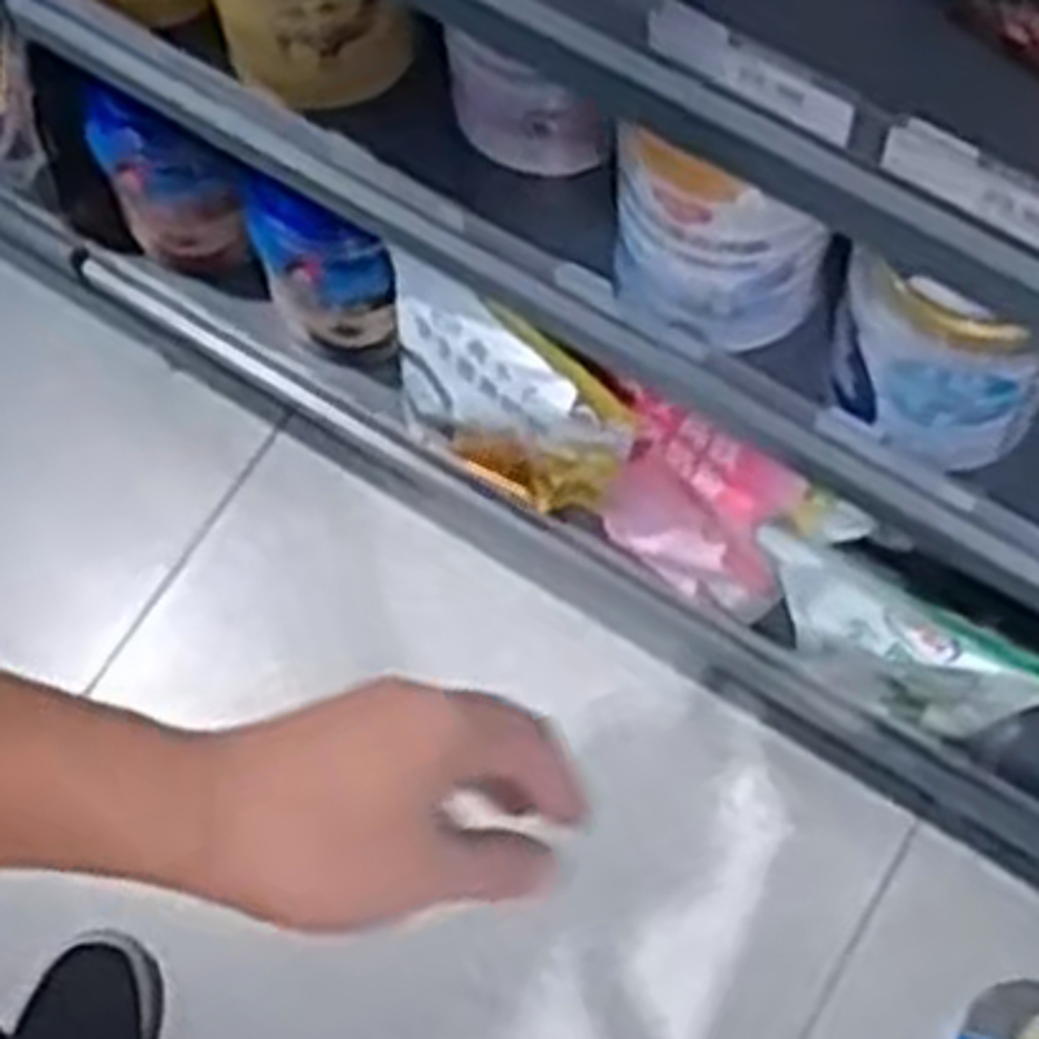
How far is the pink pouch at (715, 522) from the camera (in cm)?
125.9
